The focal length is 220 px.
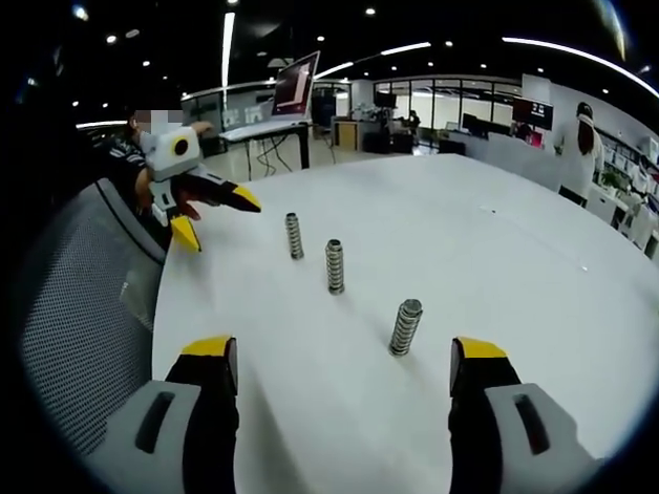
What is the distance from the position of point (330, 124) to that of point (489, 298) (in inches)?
230.41

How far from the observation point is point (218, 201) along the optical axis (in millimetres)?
264

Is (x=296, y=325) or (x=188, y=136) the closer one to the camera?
(x=296, y=325)

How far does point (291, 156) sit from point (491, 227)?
356.9 cm

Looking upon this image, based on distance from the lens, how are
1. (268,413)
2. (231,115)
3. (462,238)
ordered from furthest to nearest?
(231,115) → (462,238) → (268,413)

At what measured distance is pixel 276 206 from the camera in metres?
0.433

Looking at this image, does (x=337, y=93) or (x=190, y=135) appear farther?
(x=337, y=93)

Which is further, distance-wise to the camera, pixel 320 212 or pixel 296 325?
pixel 320 212

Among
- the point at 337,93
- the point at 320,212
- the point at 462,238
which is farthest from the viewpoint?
the point at 337,93

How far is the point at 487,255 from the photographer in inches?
10.00

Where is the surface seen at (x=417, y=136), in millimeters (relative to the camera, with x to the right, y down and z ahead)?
(2093, -2656, 4588)

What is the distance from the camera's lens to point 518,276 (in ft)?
0.686

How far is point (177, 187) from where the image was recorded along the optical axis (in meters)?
0.245

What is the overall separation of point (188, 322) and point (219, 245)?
15.1 cm

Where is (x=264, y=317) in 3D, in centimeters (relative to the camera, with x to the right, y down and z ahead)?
(-6.2, 6.7, 20.0)

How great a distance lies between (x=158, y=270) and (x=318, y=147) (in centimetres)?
503.5

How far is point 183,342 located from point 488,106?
5841 mm

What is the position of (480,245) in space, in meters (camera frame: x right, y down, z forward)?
(0.222, -0.001, 0.274)

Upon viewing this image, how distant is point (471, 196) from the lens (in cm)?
44.1

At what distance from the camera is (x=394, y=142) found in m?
4.517

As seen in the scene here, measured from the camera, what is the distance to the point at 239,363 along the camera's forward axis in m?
0.156

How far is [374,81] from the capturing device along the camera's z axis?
497.5 centimetres

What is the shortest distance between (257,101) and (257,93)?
0.221 metres
